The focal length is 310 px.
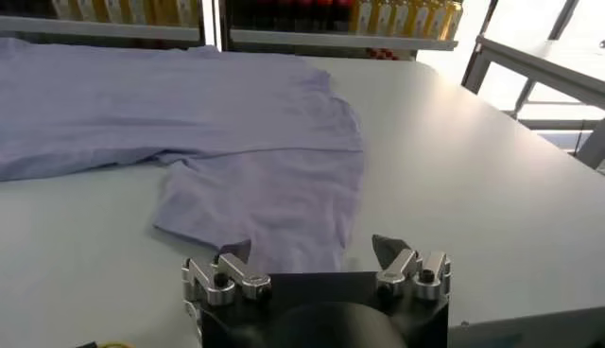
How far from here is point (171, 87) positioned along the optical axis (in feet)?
1.500

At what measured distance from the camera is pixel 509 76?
2.177 m

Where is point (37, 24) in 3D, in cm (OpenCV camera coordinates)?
(-82.9, -47.3, 96.1)

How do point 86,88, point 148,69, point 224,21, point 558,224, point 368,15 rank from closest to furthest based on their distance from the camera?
point 558,224 → point 86,88 → point 148,69 → point 224,21 → point 368,15

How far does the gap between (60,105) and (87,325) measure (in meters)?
0.319

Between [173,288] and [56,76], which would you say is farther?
[56,76]

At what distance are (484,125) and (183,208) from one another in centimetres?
42.8

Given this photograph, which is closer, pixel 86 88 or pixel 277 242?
pixel 277 242

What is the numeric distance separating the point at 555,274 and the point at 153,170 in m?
0.357

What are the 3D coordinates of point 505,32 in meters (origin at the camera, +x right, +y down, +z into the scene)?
(1.189, -0.866, 1.856)

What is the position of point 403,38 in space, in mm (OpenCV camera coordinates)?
(366, -527, 1179)

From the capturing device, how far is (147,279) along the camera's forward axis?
8.24 inches

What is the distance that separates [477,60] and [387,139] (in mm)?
960

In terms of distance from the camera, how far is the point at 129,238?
235mm

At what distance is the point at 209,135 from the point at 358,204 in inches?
7.47

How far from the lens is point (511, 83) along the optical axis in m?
2.214

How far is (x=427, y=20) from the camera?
1173 millimetres

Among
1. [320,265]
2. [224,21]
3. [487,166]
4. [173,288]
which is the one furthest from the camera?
[224,21]

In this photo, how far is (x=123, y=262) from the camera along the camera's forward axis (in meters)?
0.218

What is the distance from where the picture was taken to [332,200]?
28.5cm

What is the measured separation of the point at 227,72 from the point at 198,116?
17.6 cm

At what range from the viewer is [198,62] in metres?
0.556

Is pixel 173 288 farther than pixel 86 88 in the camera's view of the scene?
No
